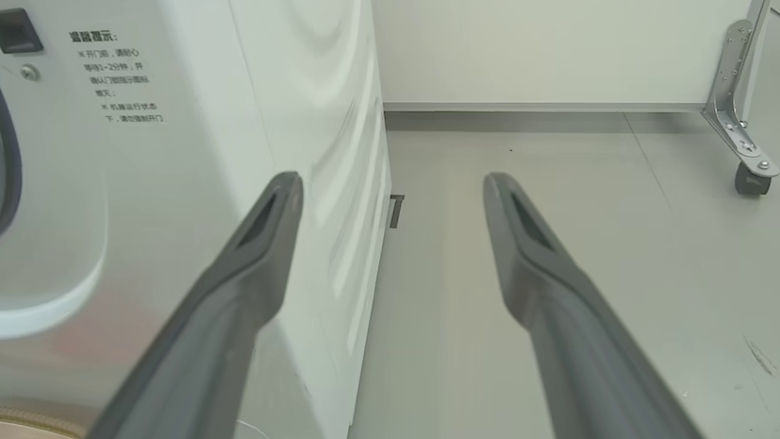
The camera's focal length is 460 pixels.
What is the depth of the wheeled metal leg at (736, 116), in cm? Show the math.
Physical size ≈ 26.0 cm
Edge pixels: (724, 41), (750, 195)
Size in pixels = √((750 - 724)² + (195 - 41)²) = 156 px
Depth = focal length × physical size / size in pixels = 460 × 26.0 / 156 = 76.7 cm
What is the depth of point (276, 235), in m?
0.090
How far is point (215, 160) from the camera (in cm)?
23.2
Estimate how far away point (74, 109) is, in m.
0.221
